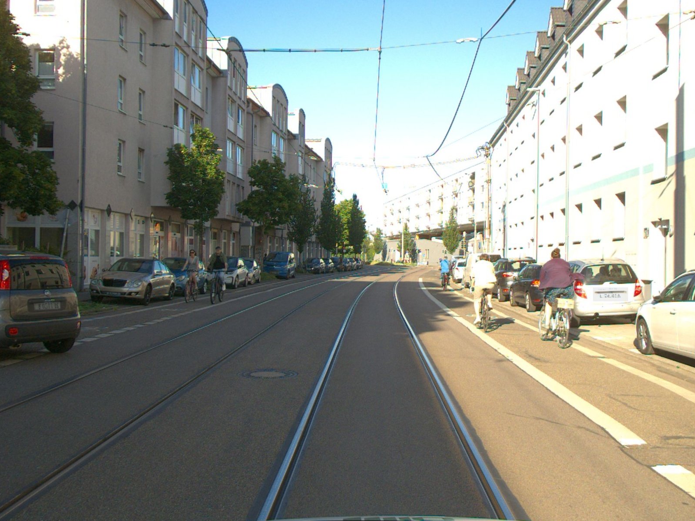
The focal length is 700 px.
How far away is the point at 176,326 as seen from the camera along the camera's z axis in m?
15.2

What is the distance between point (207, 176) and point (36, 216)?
451 inches

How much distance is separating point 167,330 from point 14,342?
5390 mm

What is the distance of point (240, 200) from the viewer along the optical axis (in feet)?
166

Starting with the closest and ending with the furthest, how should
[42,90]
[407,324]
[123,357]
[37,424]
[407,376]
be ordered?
[37,424] → [407,376] → [123,357] → [407,324] → [42,90]

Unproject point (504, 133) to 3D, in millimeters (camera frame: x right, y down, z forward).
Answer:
(11638, -8987, 51854)

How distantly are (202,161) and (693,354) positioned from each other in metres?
27.0

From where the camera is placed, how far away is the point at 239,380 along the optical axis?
8803mm

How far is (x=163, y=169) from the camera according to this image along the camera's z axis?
35110 millimetres

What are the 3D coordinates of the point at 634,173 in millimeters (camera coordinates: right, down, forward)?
(9338, -2687, 22624)

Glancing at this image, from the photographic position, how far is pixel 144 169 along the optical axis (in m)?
34.2

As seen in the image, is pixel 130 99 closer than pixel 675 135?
No

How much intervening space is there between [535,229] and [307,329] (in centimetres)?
2520

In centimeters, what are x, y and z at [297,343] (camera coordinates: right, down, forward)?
(-88, 140, 1245)

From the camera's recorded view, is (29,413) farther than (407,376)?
No

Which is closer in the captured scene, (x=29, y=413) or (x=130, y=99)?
(x=29, y=413)

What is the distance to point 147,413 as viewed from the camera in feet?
22.9

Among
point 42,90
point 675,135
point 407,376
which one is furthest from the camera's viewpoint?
point 42,90

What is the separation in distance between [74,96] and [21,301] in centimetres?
1985

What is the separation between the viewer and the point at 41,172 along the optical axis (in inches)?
905

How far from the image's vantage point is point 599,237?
2688cm

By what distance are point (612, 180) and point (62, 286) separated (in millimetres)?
20180

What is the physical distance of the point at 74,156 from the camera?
89.3 feet
